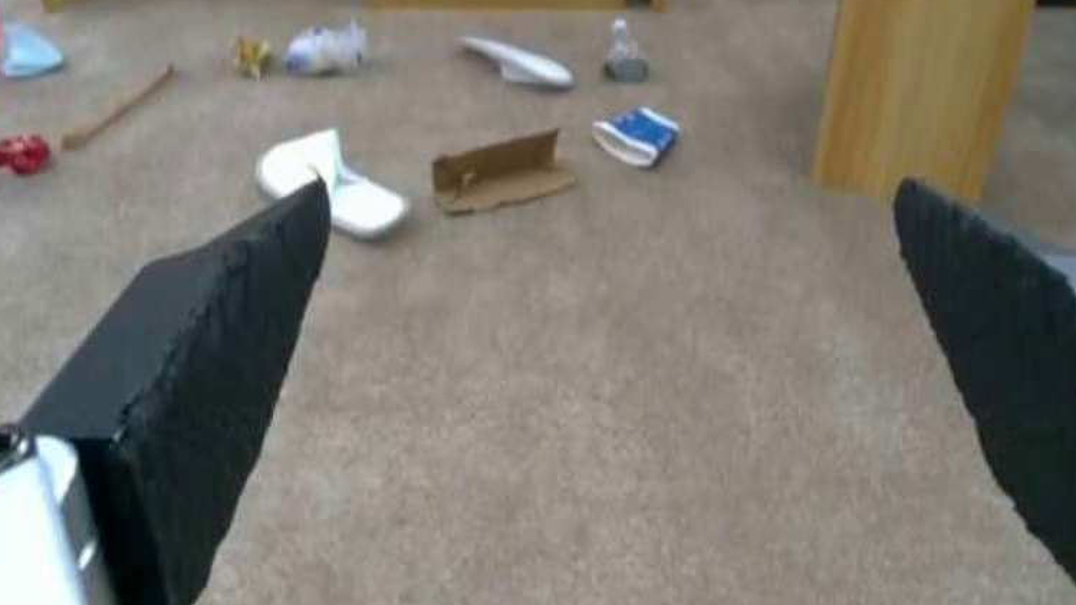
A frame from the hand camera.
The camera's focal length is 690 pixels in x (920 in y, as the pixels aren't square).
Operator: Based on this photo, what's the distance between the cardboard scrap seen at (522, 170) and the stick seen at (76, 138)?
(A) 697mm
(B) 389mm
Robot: A
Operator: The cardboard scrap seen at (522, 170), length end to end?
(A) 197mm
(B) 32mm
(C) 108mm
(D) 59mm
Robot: A
